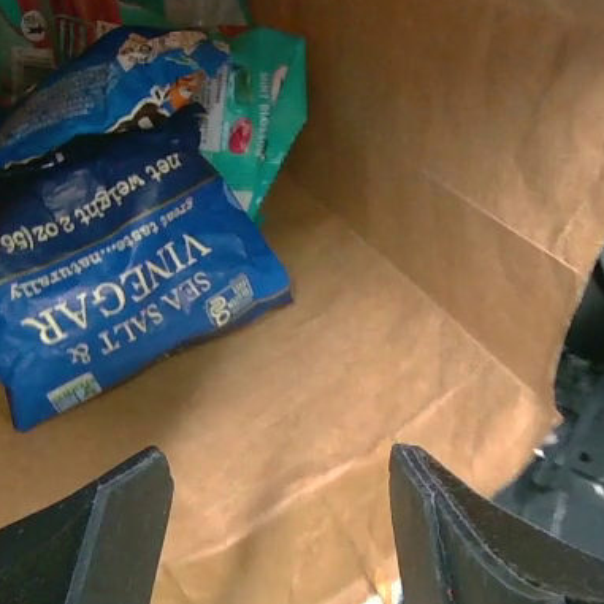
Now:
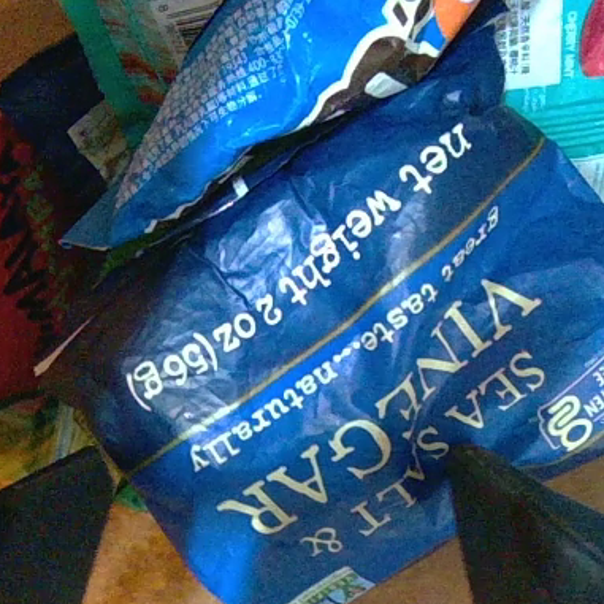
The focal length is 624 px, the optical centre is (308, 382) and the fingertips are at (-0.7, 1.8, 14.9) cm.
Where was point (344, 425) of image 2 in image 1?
[101, 284]
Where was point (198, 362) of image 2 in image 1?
[22, 242]
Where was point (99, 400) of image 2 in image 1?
out of view
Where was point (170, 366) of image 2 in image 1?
[4, 241]
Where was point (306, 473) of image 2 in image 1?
[77, 307]
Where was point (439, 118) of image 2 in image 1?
[168, 148]
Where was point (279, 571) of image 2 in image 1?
[51, 369]
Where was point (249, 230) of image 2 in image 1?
[62, 180]
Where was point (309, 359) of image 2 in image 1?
[87, 249]
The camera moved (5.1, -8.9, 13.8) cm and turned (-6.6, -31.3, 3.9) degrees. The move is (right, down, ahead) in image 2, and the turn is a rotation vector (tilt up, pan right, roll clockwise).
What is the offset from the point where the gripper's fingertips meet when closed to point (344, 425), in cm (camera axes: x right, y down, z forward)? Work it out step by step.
Same point in image 1: (101, 284)
Lens distortion: small
Without the rotation = (101, 284) rotated by (6.6, 31.3, -3.9) degrees = (442, 214)
Parallax in y = 214 - 425 = -211 px
Pixels from centre = 214 - 382 = -168 px
Depth = (focal length * move down - pixels from centre * move ahead) / parallax = (624 * (-8.9) - (-168) * 13.8) / (-211) = (-5553.6 - (-2318.4)) / (-211) = -3235.2 / (-211) = 15.3 cm
Right of the camera = (x - centre x) * depth / focal length = (344 - 308) * 15.3 / 624 = 0.9 cm
Down from the camera = (y - centre y) * depth / focal length = (425 - 382) * 15.3 / 624 = 1.1 cm
Offset = (right, down, depth) - fingertips = (0.9, 1.1, 15.3) - (-0.7, 1.8, 14.9) = (1.6, -0.7, 0.4) cm
Between the fingers? maybe
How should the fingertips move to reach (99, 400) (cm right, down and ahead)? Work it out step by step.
Same point in image 1: out of view, so can't triangulate
Depth ~ 14.8 cm
Right of the camera = (x - centre x) * depth / focal length = (99 - 308) * 14.8 / 624 = -5.0 cm
Down from the camera = (y - centre y) * depth / focal length = (400 - 382) * 14.8 / 624 = 0.4 cm
Offset = (right, down, depth) - fingertips = (-5.0, 0.4, 14.8) - (-0.7, 1.8, 14.9) = (-4.3, -1.4, -0.1) cm
Between the fingers? maybe
